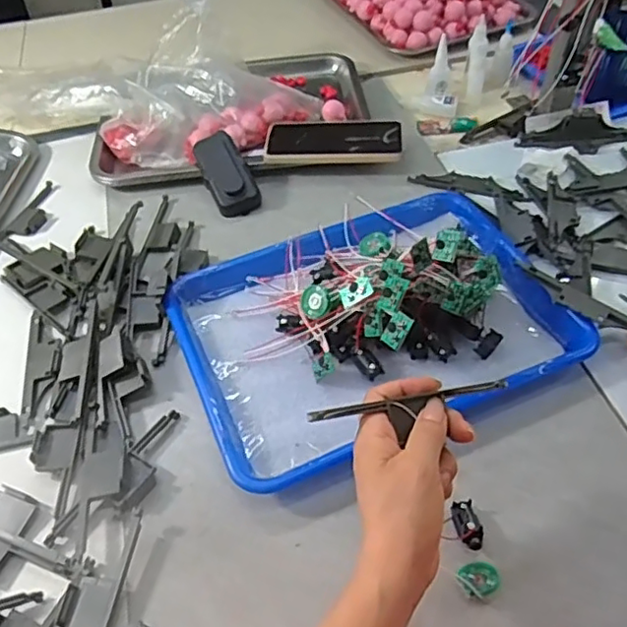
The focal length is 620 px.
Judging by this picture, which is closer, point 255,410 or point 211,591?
point 211,591

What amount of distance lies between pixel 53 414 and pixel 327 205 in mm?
362

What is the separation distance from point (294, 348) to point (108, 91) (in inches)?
17.60

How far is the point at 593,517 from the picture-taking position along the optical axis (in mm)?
454

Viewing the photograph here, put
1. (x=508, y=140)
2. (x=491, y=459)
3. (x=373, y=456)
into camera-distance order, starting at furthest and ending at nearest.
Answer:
(x=508, y=140) > (x=491, y=459) > (x=373, y=456)

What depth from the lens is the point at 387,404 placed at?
394mm

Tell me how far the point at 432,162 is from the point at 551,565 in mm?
489

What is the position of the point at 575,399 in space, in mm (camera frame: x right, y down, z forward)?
(219, 72, 521)

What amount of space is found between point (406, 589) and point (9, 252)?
550 millimetres

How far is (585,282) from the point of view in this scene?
1.974 ft

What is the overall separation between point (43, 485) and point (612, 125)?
75.2 cm

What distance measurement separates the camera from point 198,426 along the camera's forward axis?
0.528 meters

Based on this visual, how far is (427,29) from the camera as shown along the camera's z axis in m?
0.953

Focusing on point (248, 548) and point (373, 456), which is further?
point (248, 548)

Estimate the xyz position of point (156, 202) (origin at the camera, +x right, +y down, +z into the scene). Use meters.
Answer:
(-0.185, -0.131, 0.733)

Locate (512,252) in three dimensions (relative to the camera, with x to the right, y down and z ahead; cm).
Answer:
(19.3, -5.9, 60.7)

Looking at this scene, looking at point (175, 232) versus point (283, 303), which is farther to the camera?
point (175, 232)

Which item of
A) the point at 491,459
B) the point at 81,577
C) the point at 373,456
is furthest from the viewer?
the point at 491,459

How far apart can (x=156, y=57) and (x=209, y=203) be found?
266 millimetres

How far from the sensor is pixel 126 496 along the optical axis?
0.468 metres

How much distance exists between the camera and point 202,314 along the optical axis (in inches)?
23.57

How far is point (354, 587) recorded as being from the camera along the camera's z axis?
1.098ft

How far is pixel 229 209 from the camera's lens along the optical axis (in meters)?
0.710
